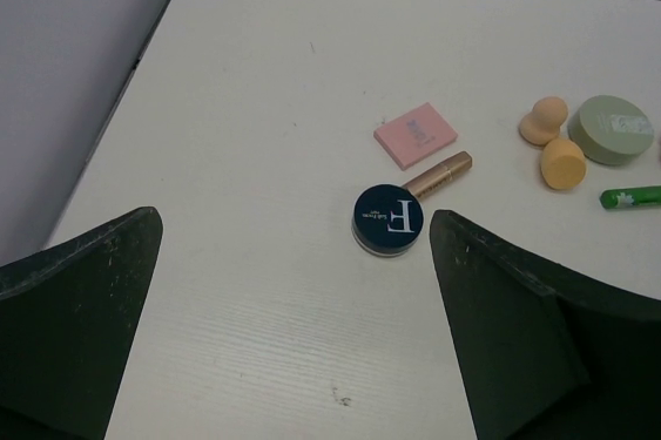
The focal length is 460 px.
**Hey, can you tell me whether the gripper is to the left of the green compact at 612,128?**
Yes.

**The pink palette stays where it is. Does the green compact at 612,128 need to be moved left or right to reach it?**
left

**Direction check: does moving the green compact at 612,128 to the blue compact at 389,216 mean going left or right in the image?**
left

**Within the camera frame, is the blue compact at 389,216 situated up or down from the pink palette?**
down

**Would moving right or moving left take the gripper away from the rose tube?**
left

